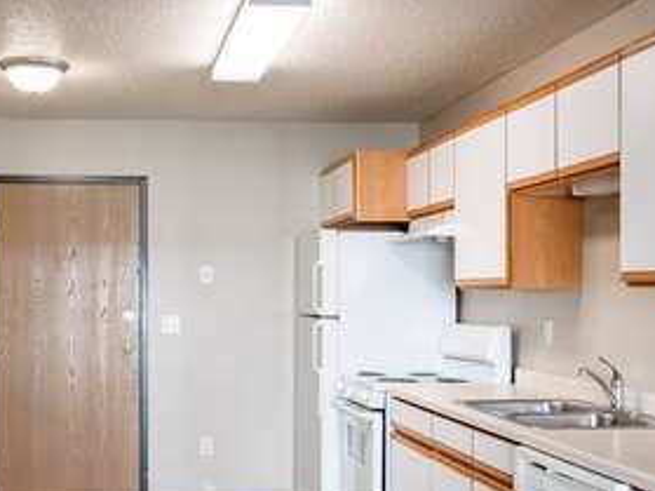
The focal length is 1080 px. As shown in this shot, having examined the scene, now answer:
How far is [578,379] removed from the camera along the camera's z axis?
4.43 meters

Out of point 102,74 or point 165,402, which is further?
point 165,402

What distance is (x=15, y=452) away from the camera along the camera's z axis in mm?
6252

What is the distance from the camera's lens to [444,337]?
223 inches

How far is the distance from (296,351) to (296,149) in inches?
48.7

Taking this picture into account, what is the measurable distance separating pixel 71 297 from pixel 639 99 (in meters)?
3.99

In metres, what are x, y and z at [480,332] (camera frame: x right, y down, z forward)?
(0.72, 0.42, 5.27)

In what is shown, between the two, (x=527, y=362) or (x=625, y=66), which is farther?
(x=527, y=362)

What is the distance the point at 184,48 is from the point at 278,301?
90.0 inches

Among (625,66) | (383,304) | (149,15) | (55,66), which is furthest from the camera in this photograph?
(383,304)

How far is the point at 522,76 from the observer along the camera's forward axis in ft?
17.0

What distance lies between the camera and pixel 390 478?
16.0ft

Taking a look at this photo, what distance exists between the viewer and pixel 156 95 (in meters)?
5.74

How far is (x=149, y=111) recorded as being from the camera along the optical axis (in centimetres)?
624

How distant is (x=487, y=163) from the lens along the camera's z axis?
453 cm

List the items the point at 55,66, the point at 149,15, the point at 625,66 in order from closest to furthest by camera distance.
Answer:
the point at 625,66 < the point at 149,15 < the point at 55,66

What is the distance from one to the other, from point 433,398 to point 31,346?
2925 millimetres

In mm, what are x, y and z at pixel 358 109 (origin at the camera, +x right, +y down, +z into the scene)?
(165, -773, 6292)

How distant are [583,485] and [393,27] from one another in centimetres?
216

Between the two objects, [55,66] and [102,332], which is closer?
[55,66]

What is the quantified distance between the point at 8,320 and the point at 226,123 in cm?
178

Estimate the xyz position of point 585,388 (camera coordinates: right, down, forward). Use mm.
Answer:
(1008, 568, 4352)

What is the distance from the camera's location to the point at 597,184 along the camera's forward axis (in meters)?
3.85
